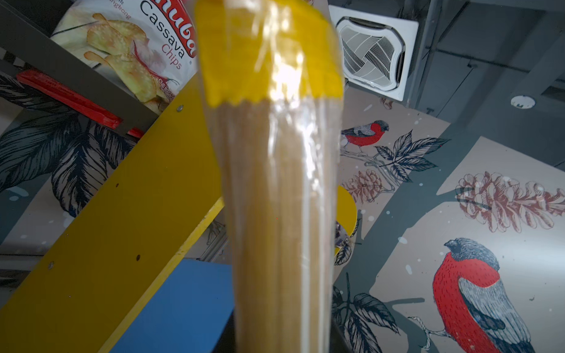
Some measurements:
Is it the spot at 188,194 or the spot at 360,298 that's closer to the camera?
The spot at 188,194.

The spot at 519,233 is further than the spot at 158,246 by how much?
36.2 cm.

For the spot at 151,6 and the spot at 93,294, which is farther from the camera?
The spot at 151,6.

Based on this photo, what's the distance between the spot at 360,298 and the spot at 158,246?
63.8 cm.

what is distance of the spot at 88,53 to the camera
24.4 cm.

